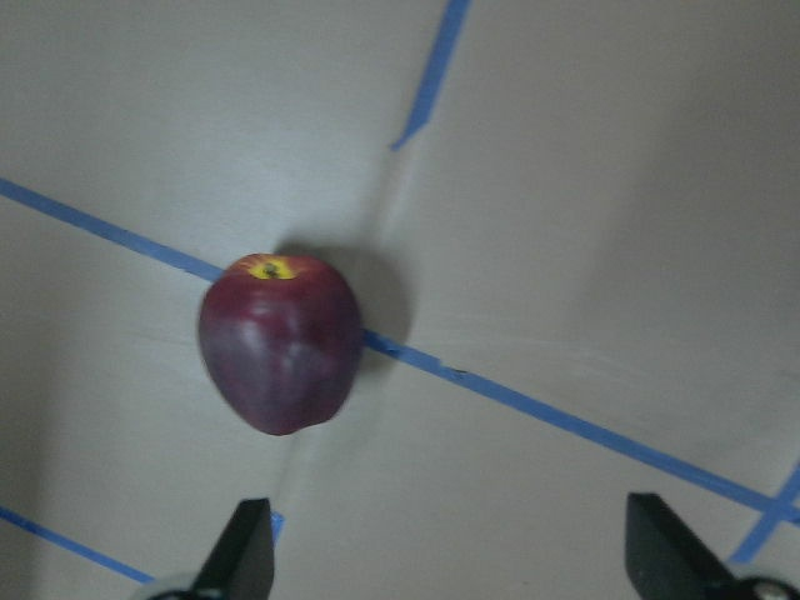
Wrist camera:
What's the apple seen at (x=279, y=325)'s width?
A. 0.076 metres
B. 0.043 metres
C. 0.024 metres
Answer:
A.
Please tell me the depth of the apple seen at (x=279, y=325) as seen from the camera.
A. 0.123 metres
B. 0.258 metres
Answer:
B.
